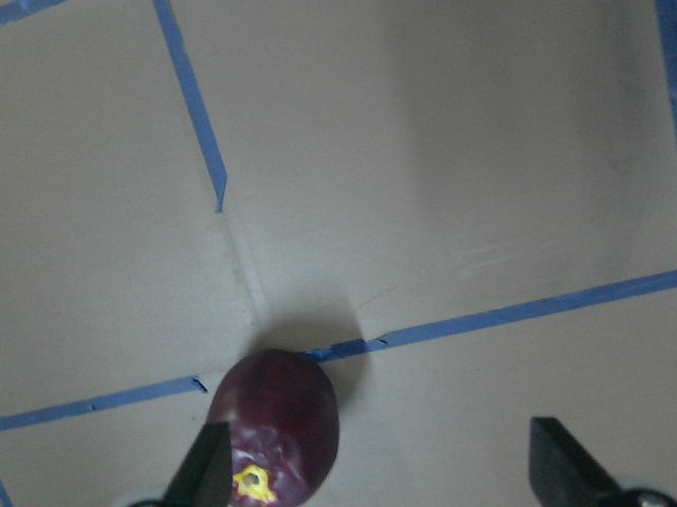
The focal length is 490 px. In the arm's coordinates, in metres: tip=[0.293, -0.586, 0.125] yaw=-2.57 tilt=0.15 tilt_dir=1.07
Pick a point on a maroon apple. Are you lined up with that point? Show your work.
Maroon apple: at (276, 398)
Going straight down, the gripper lands at: (390, 312)
Gap right in the picture ~ -0.056 m
Gap up in the picture ~ -0.029 m
Picture right, in the arm's axes = (cos(yaw), sin(yaw)) = (cos(-2.57), sin(-2.57)) = (-0.841, -0.541)
Picture up, in the arm's axes = (-sin(yaw), cos(yaw)) = (0.541, -0.841)
Move = gap right * picture right + gap up * picture up = -0.056 * (-0.841, -0.541) + (-0.029) * (0.541, -0.841) = (0.031, 0.055) m
Target = tip + move = (0.293, -0.586) + (0.031, 0.055) = (0.324, -0.531) m
Distance to move = sqrt(0.031**2 + 0.055**2) = 0.063 m
Lined up (within 0.02 m)? 0.063 >= 0.02, so no
